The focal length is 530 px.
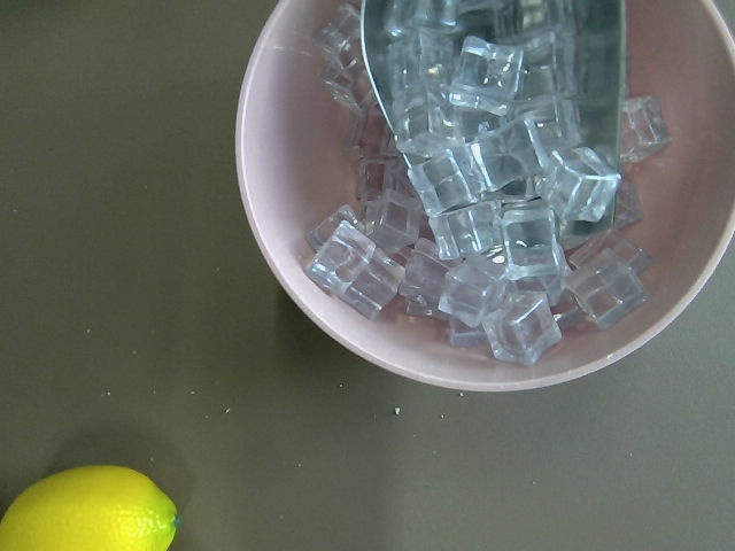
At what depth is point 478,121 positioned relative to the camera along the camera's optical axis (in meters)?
0.22

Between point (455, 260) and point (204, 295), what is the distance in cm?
16.1

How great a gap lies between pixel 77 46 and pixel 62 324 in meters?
0.17

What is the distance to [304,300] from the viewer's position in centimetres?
21.6

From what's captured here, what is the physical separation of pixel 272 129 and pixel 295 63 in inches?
1.25

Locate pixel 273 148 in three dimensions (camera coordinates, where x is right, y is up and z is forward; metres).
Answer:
(-0.043, 0.057, 0.240)

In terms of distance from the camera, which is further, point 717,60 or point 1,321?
point 1,321

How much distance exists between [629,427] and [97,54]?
1.268 ft

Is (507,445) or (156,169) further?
(156,169)

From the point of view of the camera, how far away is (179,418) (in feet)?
1.04

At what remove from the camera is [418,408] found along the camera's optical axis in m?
0.31

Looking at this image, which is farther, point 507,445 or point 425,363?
point 507,445

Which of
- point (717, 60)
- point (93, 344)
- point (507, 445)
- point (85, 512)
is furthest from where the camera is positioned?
point (93, 344)

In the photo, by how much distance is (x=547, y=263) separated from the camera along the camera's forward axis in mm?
217

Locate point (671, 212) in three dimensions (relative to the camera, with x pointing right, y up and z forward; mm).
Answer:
(136, 27, 239)

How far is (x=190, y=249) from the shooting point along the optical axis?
0.32m

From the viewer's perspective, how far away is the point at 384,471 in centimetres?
30.6

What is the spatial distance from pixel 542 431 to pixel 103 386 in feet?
0.85

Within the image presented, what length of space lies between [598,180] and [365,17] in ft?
0.38

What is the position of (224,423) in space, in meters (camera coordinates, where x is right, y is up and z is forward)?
(-0.086, -0.089, 0.315)

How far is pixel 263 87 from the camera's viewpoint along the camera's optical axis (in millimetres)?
226

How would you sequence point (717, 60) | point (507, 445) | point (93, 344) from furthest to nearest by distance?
point (93, 344), point (507, 445), point (717, 60)

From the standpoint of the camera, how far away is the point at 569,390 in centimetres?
29.9
